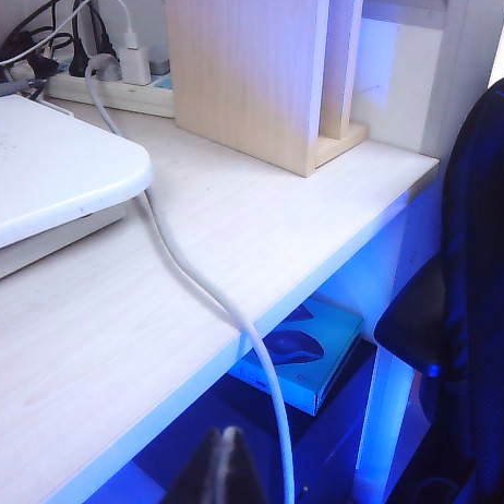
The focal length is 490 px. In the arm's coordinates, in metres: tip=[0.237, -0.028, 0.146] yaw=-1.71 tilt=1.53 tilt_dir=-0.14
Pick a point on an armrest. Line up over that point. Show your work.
Armrest: pixel (410, 332)
Going straight down, the gripper lands: below the image
Offset right in the image ~ 0.134 m
Offset up in the image ~ 0.282 m
Image right, in the arm's axes = (cos(yaw), sin(yaw)) = (cos(-1.71), sin(-1.71)) = (-0.139, -0.990)
Image up, in the arm's axes = (-sin(yaw), cos(yaw)) = (0.990, -0.139)
Move = offset right * image right + offset up * image up = 0.134 * (-0.139, -0.990) + 0.282 * (0.990, -0.139) = (0.261, -0.172) m
Target = tip + move = (0.237, -0.028) + (0.261, -0.172) = (0.498, -0.200) m
Distance to move = sqrt(0.261**2 + (-0.172)**2) = 0.313 m
Lined up to begin with (within 0.02 m)? 0.313 >= 0.02, so no
